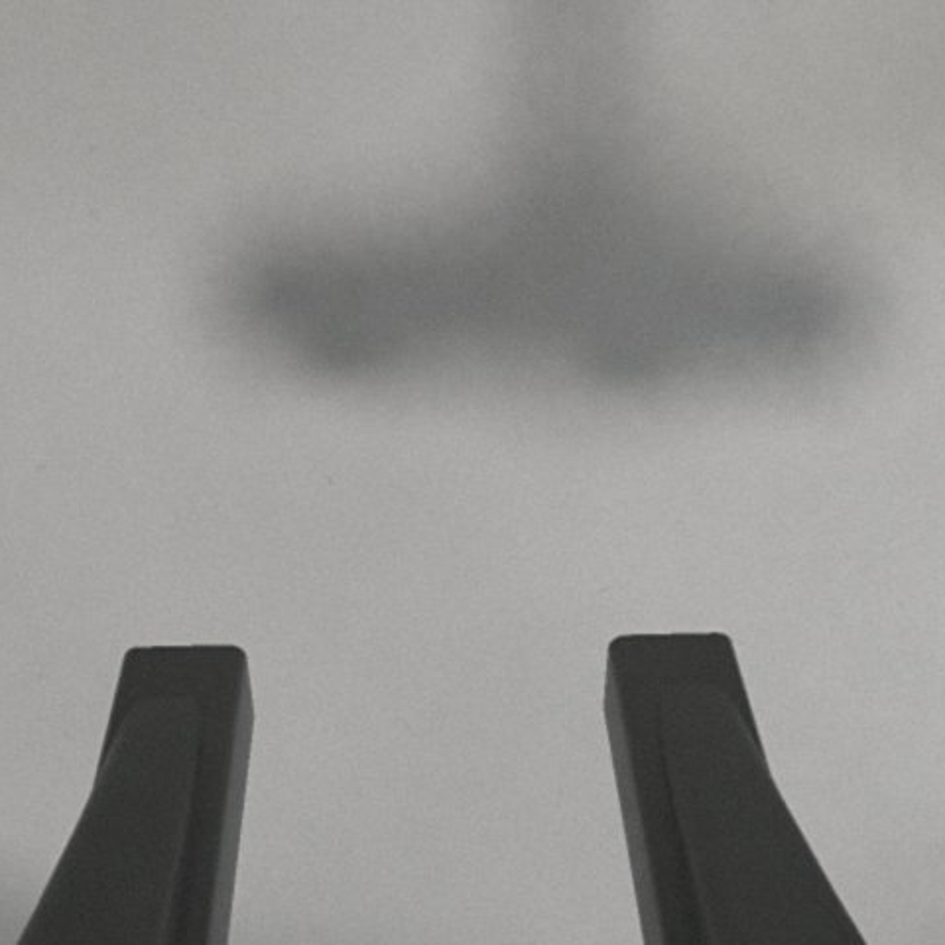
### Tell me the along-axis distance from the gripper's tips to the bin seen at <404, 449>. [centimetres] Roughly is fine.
4 centimeters

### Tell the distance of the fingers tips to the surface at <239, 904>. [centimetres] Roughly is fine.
7 centimeters

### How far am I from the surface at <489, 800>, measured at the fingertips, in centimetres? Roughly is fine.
6 centimeters

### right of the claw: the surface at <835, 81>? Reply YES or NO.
YES

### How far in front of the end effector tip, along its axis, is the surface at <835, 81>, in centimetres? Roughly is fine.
4 centimeters

